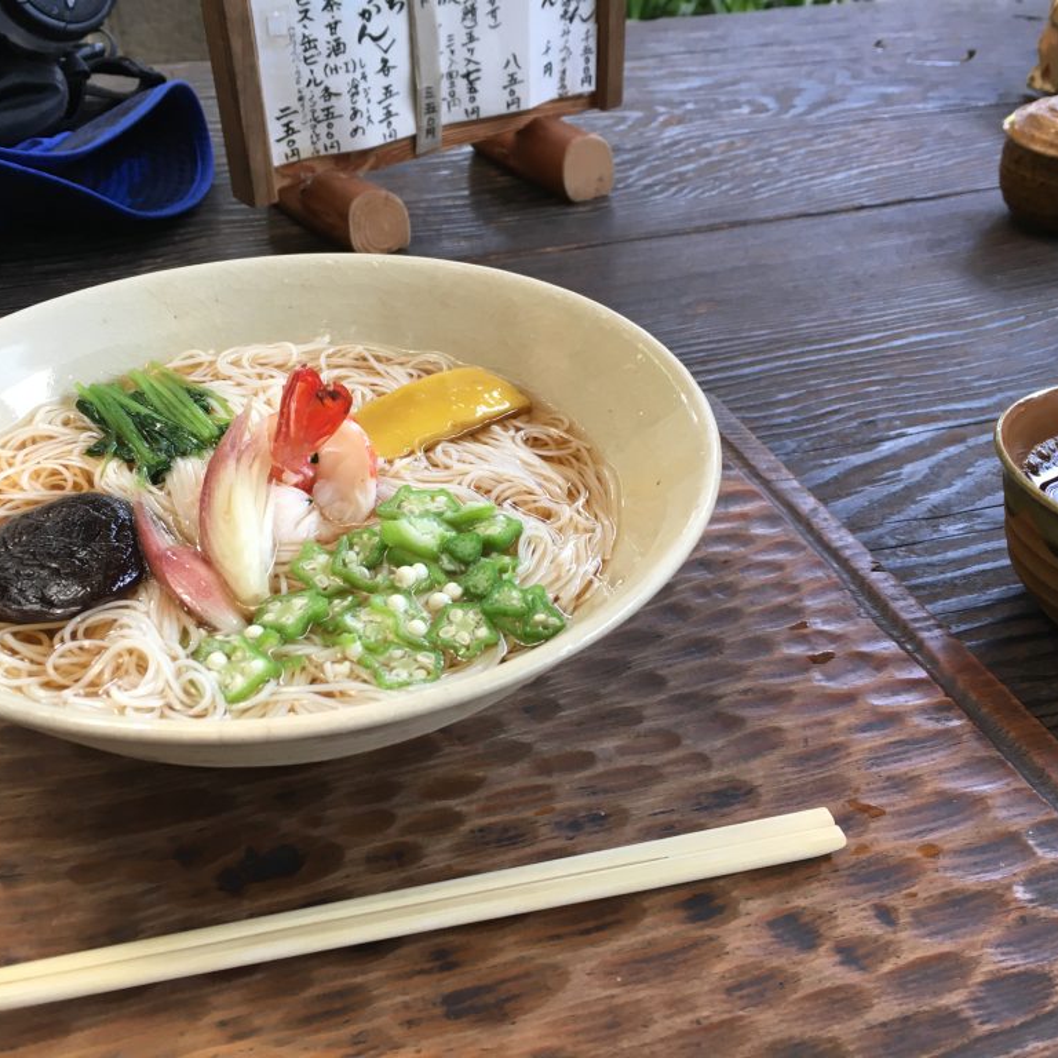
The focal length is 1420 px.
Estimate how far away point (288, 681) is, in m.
0.333
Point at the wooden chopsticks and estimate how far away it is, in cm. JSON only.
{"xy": [360, 922], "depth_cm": 29.7}
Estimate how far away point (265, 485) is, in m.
0.365
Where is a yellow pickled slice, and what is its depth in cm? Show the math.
Position in the image: (438, 409)
Endpoints: (365, 430), (517, 389)
Apparent size = √((517 - 365)² + (430 - 389)²) = 157 px
Physical size ≈ 4.5 cm
Distance from the camera = focal length × physical size / apparent size = 1420 × 4.5 / 157 = 40.7 cm
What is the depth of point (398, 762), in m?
0.339
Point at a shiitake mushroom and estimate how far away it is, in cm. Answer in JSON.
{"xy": [57, 561], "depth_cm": 34.8}
